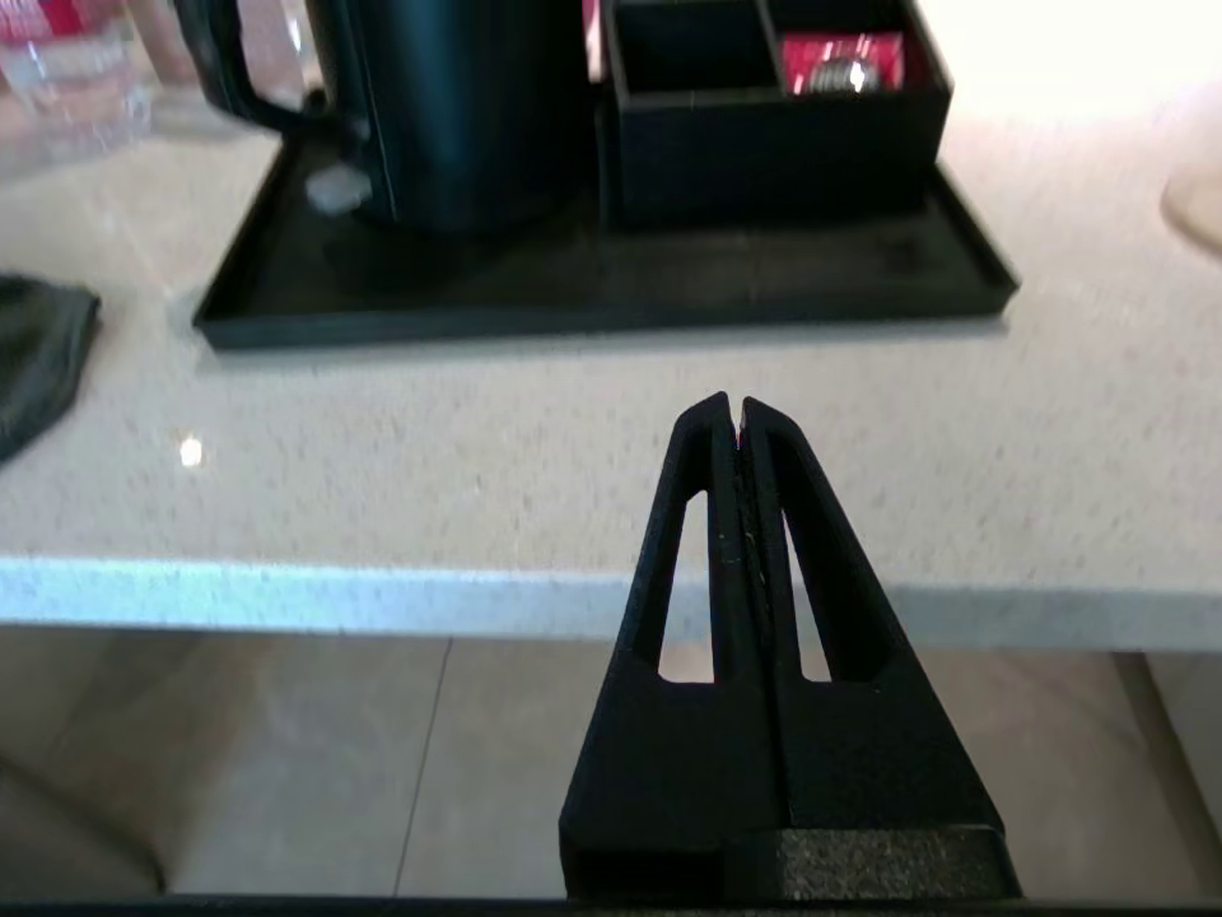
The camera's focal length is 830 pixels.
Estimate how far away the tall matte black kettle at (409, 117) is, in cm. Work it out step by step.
Real size: about 16.1 cm
Opposite edges: (239, 117), (591, 117)
Size in pixels = 591 - 239 = 352 px
Depth = focal length * real size / size in pixels = 830 * 16.1 / 352 = 38.0 cm
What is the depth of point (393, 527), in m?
0.293
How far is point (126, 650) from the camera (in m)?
1.310
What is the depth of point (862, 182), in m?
0.436
